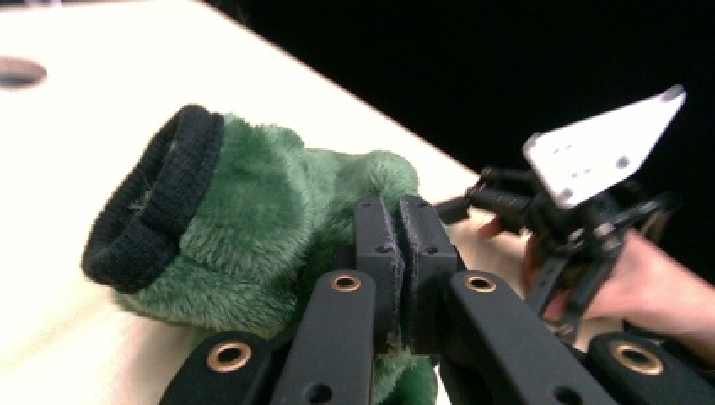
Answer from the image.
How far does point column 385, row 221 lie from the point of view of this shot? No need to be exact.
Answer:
About 10 centimeters from the camera.
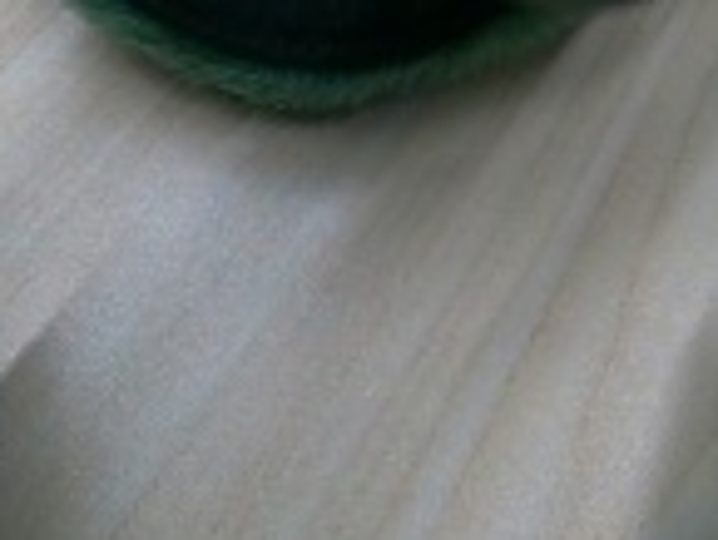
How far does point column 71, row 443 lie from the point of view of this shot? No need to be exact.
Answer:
About 10 centimeters from the camera.
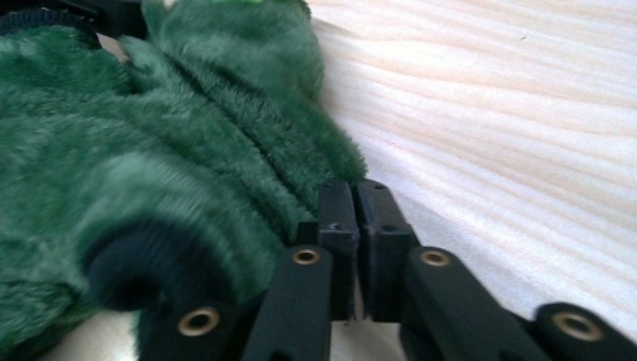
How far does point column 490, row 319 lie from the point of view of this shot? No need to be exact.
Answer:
About 5 centimeters from the camera.
